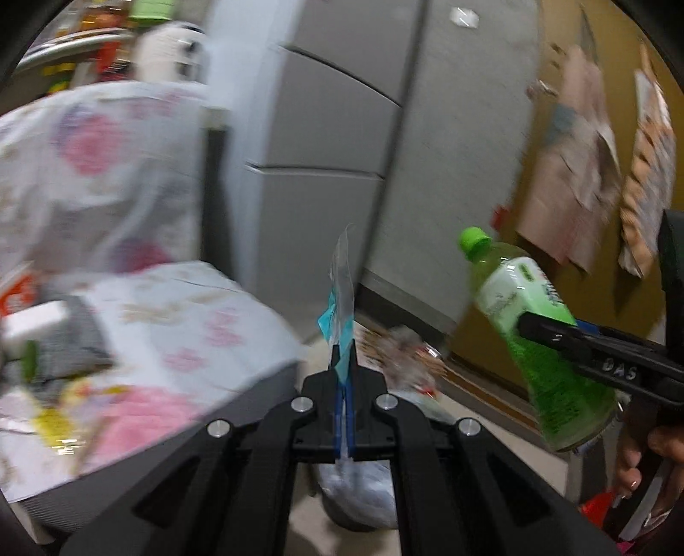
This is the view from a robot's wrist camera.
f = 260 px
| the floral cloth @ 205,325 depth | 27.3 centimetres |
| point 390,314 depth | 108.9 centimetres |
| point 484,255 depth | 19.7 centimetres |
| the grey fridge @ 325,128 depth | 53.3 centimetres |
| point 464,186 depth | 75.8 centimetres |
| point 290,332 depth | 30.2 centimetres |
